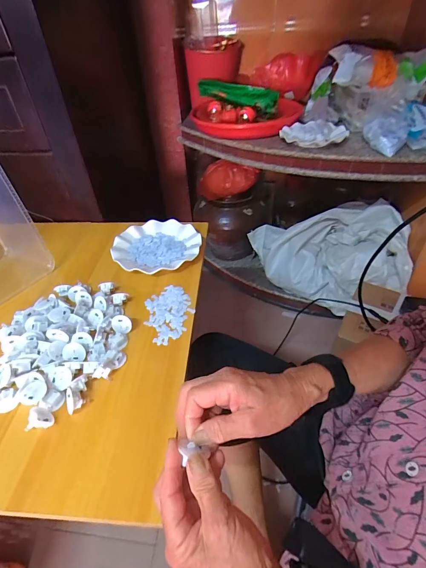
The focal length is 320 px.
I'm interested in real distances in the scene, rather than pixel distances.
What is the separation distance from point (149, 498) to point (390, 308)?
726 mm

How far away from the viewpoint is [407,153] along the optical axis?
2.625 feet

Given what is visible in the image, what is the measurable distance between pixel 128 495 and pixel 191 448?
107 mm

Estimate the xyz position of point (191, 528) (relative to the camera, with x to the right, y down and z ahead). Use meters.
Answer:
(-0.018, 0.212, 0.274)

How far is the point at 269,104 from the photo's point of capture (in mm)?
951

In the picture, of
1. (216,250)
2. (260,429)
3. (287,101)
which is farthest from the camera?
(216,250)

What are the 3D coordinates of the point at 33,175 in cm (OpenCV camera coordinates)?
(-42.6, -25.7, 75.0)

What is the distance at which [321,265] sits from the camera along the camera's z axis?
1.062 meters

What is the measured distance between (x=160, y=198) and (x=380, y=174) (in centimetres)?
93.2

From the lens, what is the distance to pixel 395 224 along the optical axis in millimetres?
1004

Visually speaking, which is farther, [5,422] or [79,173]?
[79,173]

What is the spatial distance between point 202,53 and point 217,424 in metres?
1.104

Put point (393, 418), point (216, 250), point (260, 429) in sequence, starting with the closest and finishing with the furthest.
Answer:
1. point (260, 429)
2. point (393, 418)
3. point (216, 250)

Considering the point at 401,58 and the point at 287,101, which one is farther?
the point at 287,101

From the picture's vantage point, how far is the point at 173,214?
5.288ft

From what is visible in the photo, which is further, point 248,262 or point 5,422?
point 248,262

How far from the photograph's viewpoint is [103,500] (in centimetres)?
34.4

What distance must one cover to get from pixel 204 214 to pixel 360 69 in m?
0.631

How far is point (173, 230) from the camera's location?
728 mm

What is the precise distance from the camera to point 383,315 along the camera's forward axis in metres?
0.800

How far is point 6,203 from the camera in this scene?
0.745 m

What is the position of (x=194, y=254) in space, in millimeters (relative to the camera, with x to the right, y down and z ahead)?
(-37, -60, 639)

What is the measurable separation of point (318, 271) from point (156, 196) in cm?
78.5
